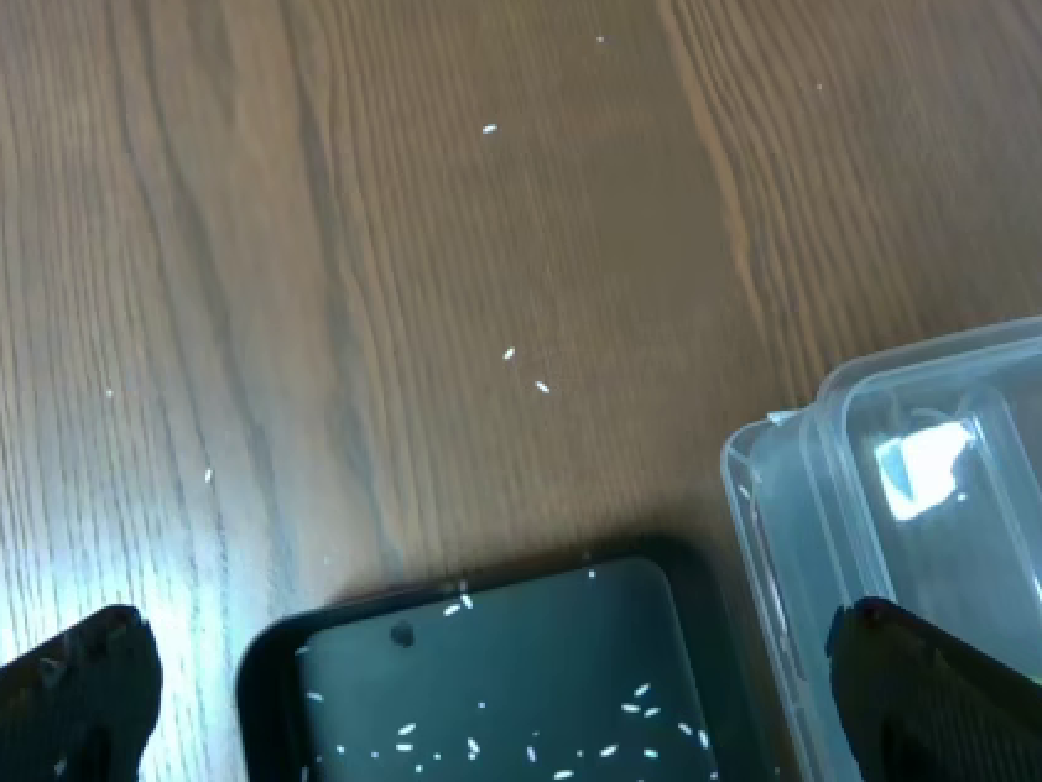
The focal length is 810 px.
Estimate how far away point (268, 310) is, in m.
0.358
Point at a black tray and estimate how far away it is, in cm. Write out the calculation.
Position in the image: (501, 666)
Endpoints: (238, 674), (741, 674)
Span in pixels = 741 − 238 = 503 px
Physical span ≈ 20.6 cm
Depth = focal length × physical span / span in pixels = 810 × 20.6 / 503 = 33.2 cm
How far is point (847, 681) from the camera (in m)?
0.093
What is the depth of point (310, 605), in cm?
33.2
